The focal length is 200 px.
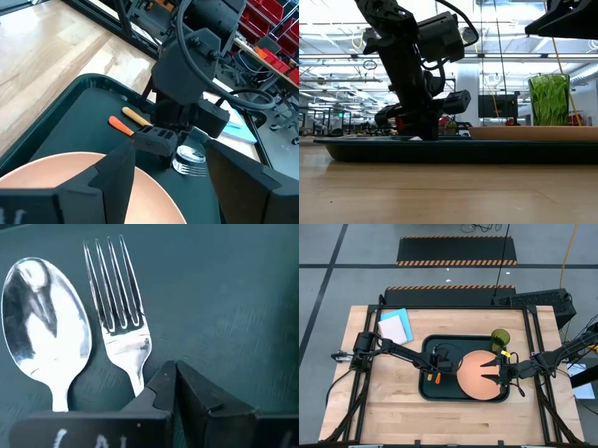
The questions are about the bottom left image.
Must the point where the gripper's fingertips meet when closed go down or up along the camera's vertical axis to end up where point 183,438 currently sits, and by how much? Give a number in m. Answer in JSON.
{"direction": "down", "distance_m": 0.032}

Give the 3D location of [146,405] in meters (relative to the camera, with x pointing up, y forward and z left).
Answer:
(-0.021, 0.061, 0.001)

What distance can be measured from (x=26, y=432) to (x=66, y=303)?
9.1cm

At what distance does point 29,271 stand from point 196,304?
0.333ft

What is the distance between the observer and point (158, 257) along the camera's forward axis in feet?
0.441

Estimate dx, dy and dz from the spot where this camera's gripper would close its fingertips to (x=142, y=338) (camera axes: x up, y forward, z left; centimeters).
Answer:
(1.9, 1.0, 1.7)

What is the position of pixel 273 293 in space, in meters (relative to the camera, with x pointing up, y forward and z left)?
(0.026, 0.122, -0.077)

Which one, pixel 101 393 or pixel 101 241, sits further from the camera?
pixel 101 241

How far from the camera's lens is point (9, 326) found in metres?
0.118

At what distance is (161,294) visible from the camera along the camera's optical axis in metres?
0.130

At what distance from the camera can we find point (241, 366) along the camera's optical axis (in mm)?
118

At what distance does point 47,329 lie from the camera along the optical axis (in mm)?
115

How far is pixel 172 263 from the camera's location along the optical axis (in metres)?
0.134

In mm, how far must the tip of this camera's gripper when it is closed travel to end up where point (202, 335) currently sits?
32

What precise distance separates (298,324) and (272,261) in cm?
4.5

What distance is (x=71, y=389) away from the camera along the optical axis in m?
0.115

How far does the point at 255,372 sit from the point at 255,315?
3.4cm

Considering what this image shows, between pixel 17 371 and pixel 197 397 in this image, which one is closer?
pixel 197 397

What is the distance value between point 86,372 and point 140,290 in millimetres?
60

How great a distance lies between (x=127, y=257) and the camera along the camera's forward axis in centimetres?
13.2

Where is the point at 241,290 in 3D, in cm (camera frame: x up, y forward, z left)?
(2.9, 12.5, -5.8)

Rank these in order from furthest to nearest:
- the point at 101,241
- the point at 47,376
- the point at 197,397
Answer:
the point at 101,241, the point at 47,376, the point at 197,397

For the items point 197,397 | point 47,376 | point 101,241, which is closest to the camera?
point 197,397

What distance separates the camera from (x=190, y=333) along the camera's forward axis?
0.124m

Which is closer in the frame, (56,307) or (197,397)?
(197,397)

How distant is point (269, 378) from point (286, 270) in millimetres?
70

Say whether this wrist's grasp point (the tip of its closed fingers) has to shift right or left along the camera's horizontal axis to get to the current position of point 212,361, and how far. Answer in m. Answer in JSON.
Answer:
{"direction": "right", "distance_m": 0.024}
